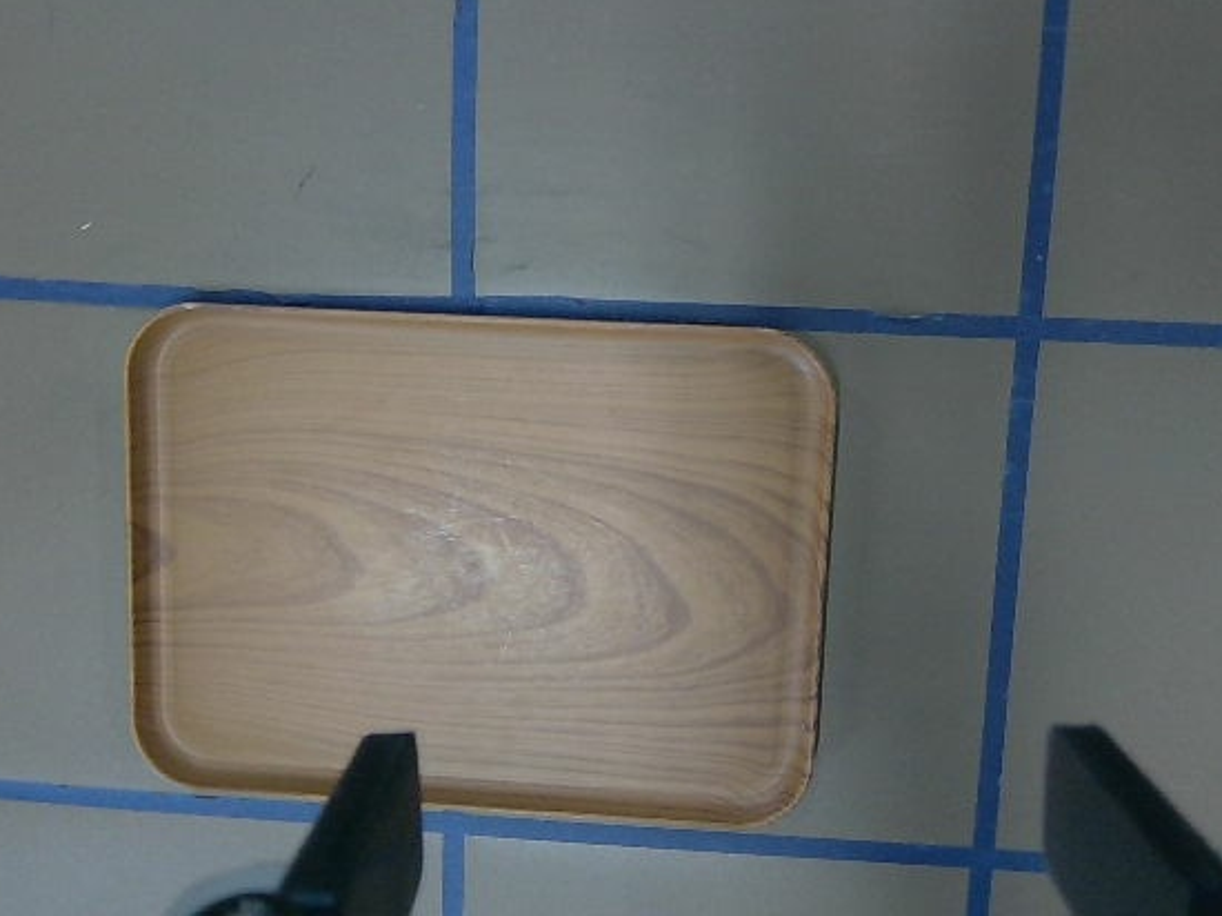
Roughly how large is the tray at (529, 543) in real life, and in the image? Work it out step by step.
Actual span ≈ 31.4 cm
Edge pixels: (133, 549), (823, 579)
Span in pixels = sqrt((823 - 133)^2 + (579 - 549)^2) = 691 px
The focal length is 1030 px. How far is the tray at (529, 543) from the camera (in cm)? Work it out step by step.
Distance from the camera = focal length * actual span / span in pixels = 1030 * 31.4 / 691 = 46.8 cm
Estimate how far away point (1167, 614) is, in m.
0.452
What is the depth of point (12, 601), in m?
0.482
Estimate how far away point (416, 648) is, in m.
0.472
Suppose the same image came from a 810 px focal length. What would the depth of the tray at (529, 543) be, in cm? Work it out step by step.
Distance from the camera = focal length * actual span / span in pixels = 810 * 31.4 / 691 = 36.8 cm
